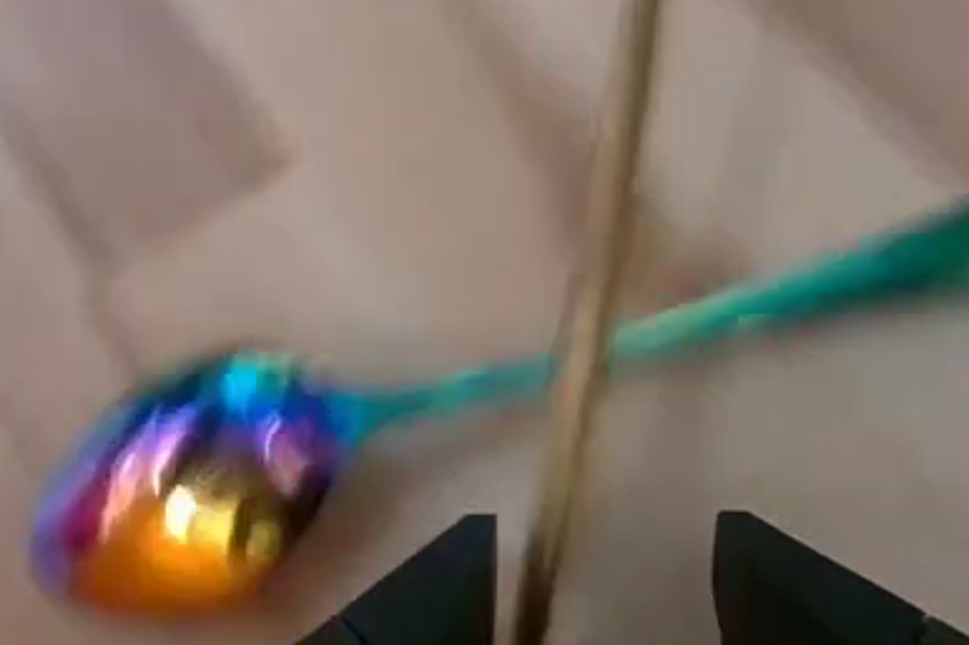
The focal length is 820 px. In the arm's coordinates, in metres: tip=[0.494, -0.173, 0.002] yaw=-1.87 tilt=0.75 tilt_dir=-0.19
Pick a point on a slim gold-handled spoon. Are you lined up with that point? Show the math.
Slim gold-handled spoon: at (596, 330)
Going straight down, the gripper lands at: (618, 552)
Error right in the image ≈ -0.002 m
Error up in the image ≈ 0.032 m
Image right, in the arm's axes = (cos(yaw), sin(yaw)) = (cos(-1.87), sin(-1.87)) = (-0.295, -0.956)
Image up, in the arm's axes = (-sin(yaw), cos(yaw)) = (0.956, -0.295)
Move = error right × image right + error up × image up = -0.002 × (-0.295, -0.956) + 0.032 × (0.956, -0.295) = (0.031, -0.008) m
Goal = tip + move = (0.494, -0.173) + (0.031, -0.008) = (0.525, -0.181) m
Length of the move = √(0.031² + (-0.008)²) = 0.032 m
Lined up (within 0.02 m)? 0.032 ≥ 0.02, so no
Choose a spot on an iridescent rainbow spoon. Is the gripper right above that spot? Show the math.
Iridescent rainbow spoon: at (199, 485)
Going straight down, the gripper lands at: (618, 552)
Error right in the image ≈ -0.051 m
Error up in the image ≈ 0.005 m
Image right, in the arm's axes = (cos(yaw), sin(yaw)) = (cos(-1.87), sin(-1.87)) = (-0.295, -0.956)
Image up, in the arm's axes = (-sin(yaw), cos(yaw)) = (0.956, -0.295)
Move = error right × image right + error up × image up = -0.051 × (-0.295, -0.956) + 0.005 × (0.956, -0.295) = (0.020, 0.047) m
Goal = tip + move = (0.494, -0.173) + (0.020, 0.047) = (0.514, -0.126) m
Length of the move = √(0.020² + 0.047²) = 0.051 m
Lined up (within 0.02 m)? 0.051 ≥ 0.02, so no
